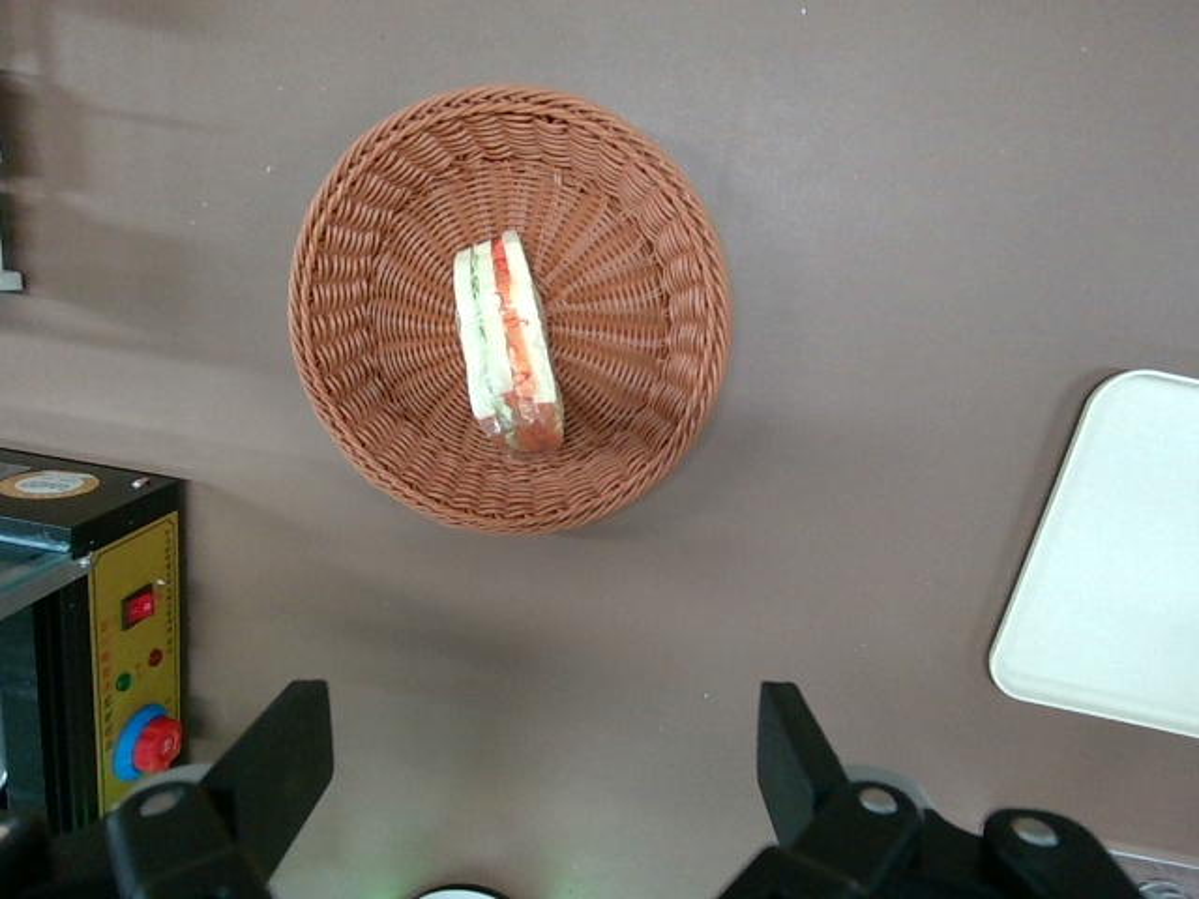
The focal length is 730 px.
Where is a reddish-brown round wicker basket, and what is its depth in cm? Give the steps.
Position in the image: (358, 242)
Edges: (509, 87), (509, 532)
Span in the image = 532 - 87 = 445 px
True span ~ 28.7 cm
Distance from the camera = focal length * true span / span in the image = 730 * 28.7 / 445 = 47.1 cm
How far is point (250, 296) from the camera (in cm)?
54.1
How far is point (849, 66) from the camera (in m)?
0.47
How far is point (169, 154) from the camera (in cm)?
51.9
